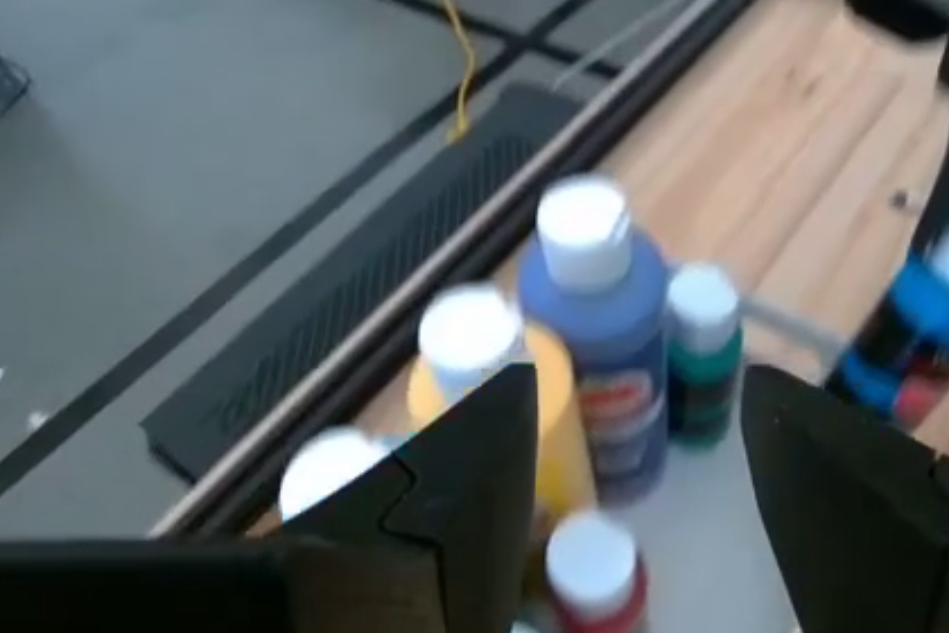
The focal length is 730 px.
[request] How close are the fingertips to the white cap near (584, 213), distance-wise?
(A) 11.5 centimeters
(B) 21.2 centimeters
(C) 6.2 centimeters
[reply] (A) 11.5 centimeters
